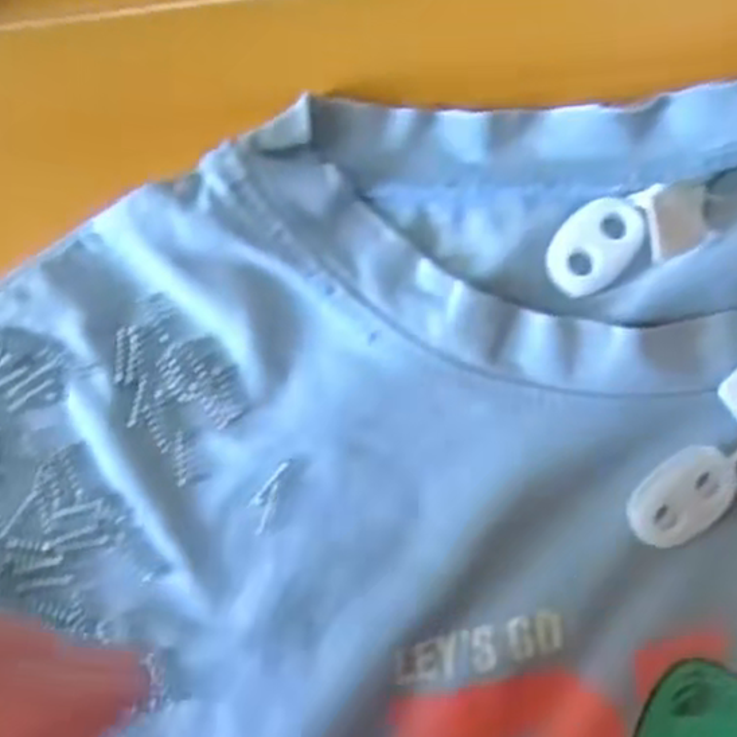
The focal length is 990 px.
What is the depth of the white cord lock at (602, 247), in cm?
20.3
